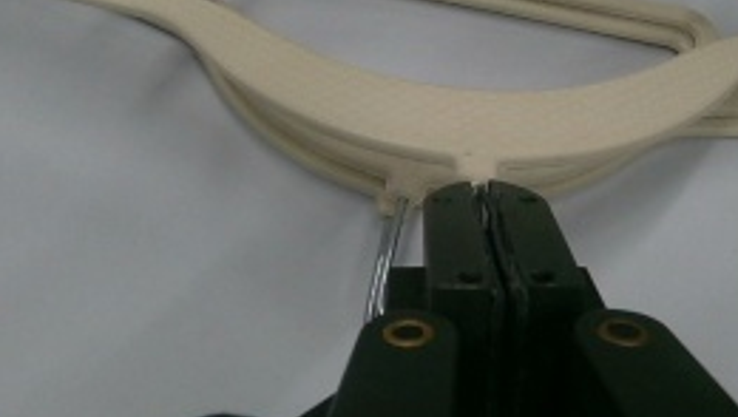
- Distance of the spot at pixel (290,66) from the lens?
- I'd say 11.4cm.
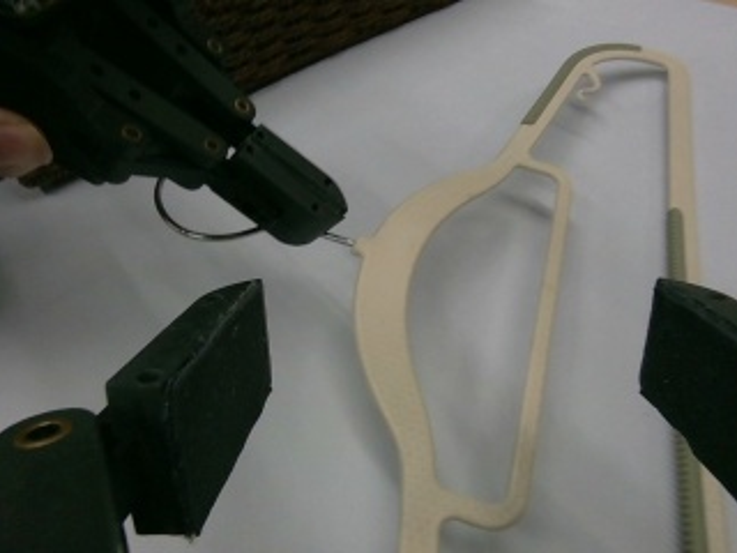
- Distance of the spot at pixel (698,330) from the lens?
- I'd say 7.9cm.
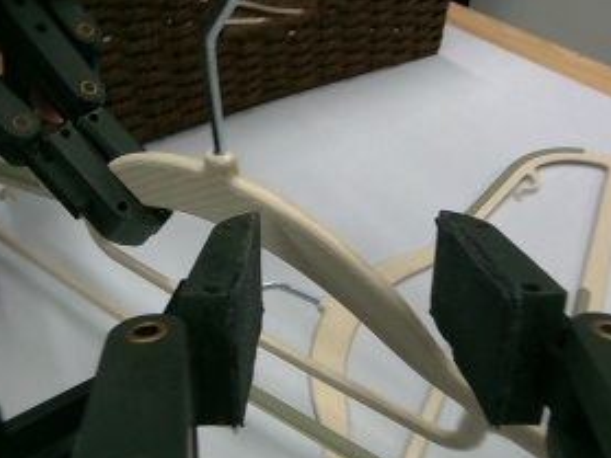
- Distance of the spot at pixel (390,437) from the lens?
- I'd say 20.8cm.
